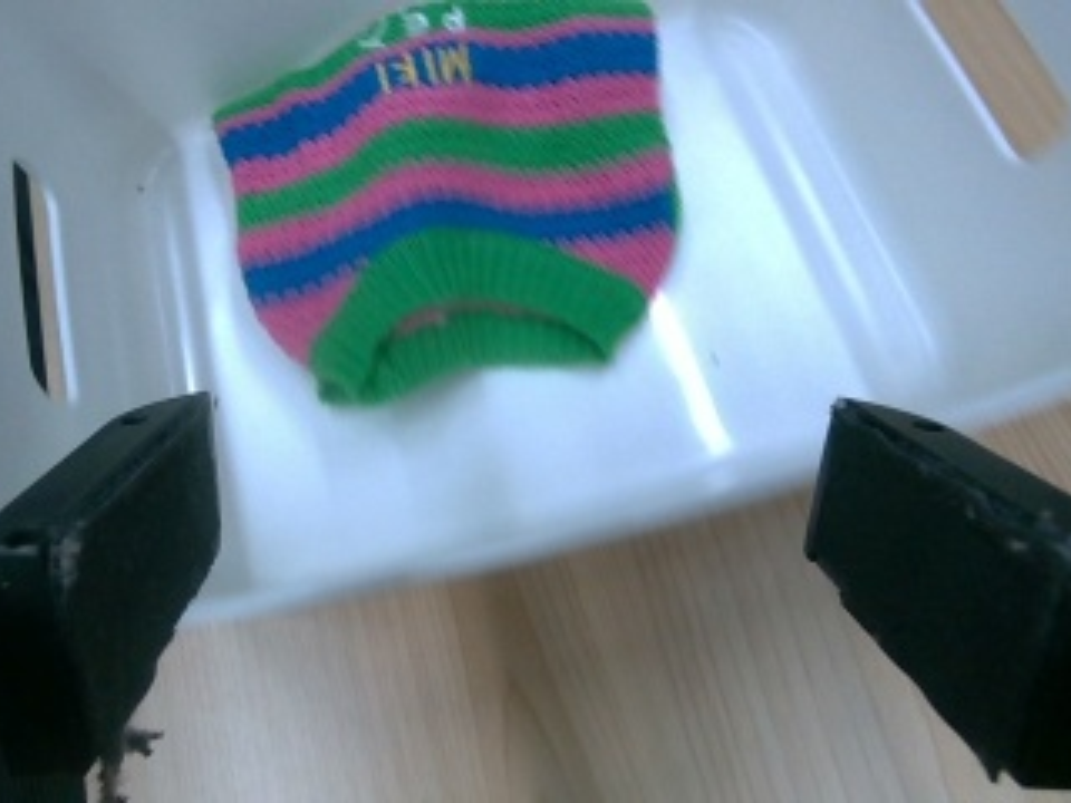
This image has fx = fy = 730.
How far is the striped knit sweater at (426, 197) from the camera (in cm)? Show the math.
Real span ≈ 14.9 cm
Edge pixels: (238, 230), (666, 156)
Apparent span = √((666 - 238)² + (230 - 156)²) = 434 px
Distance = focal length × real span / apparent span = 730 × 14.9 / 434 = 25.1 cm
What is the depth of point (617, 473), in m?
0.234
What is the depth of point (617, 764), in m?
0.210
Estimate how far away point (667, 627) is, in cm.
22.1
